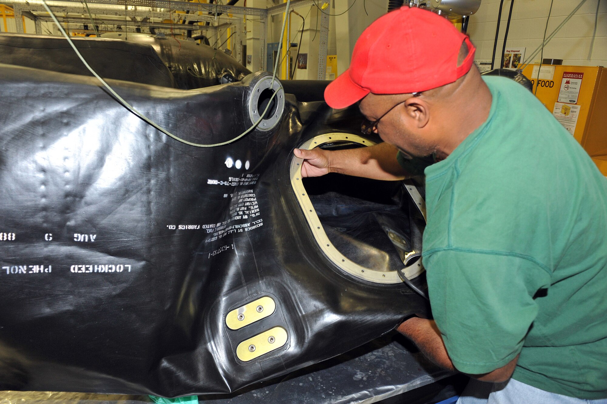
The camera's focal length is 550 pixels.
Query: Does the metal mounting plate at (261,344) fit in 10 centimeters of space side to side?
Result: Yes.
Query: Held next to each other, which is bigger, the red baseball cap at (401,57) or the metal mounting plate at (261,344)?
Result: The red baseball cap.
Query: What's your best estimate of how long the circular metal port ring at (263,94) is?
Result: 11.1 centimeters.
Query: From the camera's point of view, is the circular metal port ring at (263,94) or the eyeglasses at (373,124) farther away?
Result: The circular metal port ring.
